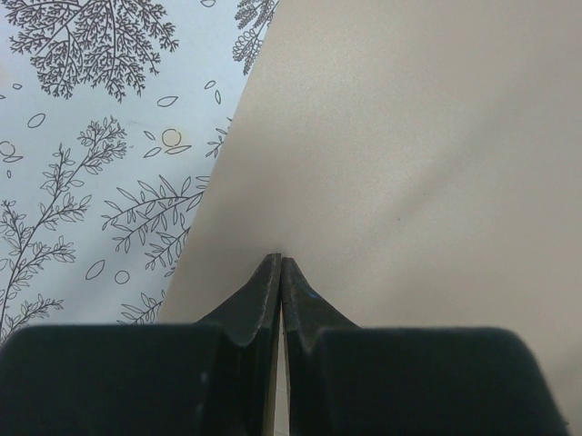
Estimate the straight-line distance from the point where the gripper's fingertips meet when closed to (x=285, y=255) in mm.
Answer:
5

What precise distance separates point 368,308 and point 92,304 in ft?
0.39

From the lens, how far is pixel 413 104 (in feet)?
0.47

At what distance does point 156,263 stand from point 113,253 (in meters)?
0.02

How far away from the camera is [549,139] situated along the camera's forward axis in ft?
0.49

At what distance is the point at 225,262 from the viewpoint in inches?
5.94

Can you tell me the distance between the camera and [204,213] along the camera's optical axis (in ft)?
0.48

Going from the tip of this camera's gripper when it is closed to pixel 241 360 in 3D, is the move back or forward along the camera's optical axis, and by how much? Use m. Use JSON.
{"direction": "back", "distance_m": 0.106}

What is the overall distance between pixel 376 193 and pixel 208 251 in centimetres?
7.4

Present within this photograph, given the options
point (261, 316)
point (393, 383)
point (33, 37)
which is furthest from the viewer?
point (33, 37)

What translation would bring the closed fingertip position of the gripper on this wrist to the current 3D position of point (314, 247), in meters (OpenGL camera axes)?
(0.014, 0.007, -0.003)

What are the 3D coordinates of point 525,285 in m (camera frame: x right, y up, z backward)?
(0.111, -0.030, -0.163)

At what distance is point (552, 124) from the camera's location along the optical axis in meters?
0.15

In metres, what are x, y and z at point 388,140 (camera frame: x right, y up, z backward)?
(0.043, 0.033, -0.145)

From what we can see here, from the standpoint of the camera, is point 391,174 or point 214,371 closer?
point 214,371

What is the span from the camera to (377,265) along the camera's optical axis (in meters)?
0.16

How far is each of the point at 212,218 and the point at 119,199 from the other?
0.124ft

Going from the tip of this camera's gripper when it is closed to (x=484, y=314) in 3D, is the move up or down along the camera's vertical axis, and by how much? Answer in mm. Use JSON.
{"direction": "down", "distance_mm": 26}

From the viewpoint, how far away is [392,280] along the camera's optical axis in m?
0.16

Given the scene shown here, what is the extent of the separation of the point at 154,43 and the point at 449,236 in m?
0.14

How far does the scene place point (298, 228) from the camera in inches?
5.91

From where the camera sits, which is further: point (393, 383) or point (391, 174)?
point (391, 174)

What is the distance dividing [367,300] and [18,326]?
0.15 metres

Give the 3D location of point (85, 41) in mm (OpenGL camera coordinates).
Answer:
(-75, 68, -133)

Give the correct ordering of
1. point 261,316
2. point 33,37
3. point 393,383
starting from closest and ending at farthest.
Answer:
point 393,383
point 261,316
point 33,37

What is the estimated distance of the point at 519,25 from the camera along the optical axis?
14.0cm
